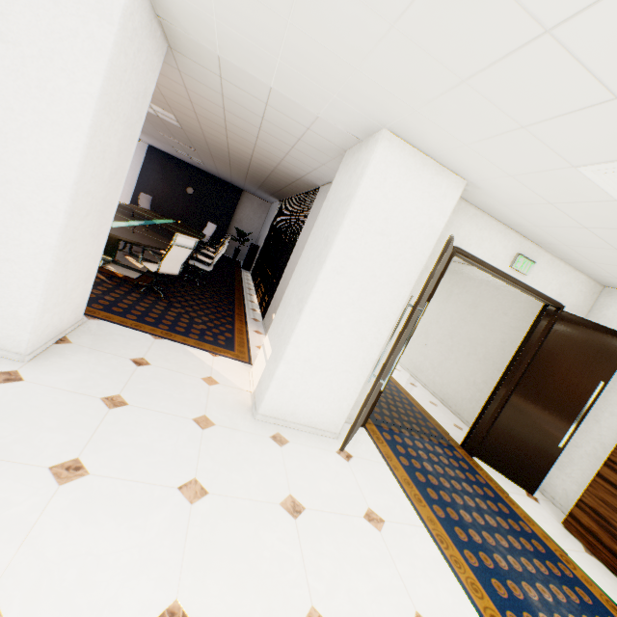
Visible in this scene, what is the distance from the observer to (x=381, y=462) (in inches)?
135

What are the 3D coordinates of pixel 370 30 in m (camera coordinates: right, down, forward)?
(0.34, -1.52, 1.68)

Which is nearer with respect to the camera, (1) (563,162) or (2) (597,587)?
(1) (563,162)

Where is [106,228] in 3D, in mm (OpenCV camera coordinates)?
(-2084, -821, 3184)

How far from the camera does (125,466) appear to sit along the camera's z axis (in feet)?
6.75

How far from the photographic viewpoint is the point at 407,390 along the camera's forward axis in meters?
6.37

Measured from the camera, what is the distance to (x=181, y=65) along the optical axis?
3.27 m

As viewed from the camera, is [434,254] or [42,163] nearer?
[42,163]

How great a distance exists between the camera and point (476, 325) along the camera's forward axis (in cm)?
650

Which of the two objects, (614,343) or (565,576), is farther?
(614,343)

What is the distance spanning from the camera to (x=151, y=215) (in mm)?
9750

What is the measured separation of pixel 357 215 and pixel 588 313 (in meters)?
3.93

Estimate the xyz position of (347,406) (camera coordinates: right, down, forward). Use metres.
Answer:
(0.43, 1.08, 3.41)

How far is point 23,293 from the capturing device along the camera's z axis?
243 centimetres

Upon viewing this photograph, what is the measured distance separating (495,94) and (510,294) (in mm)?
5263

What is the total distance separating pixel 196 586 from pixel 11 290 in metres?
2.48

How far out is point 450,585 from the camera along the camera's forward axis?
2.27m

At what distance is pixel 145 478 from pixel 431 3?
9.98ft

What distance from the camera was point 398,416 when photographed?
4836 millimetres

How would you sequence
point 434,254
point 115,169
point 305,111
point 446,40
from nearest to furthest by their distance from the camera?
point 446,40
point 115,169
point 305,111
point 434,254

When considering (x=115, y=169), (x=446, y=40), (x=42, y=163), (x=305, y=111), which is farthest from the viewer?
(x=305, y=111)

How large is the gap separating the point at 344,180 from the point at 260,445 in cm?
275

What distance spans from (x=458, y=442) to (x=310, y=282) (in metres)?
3.83
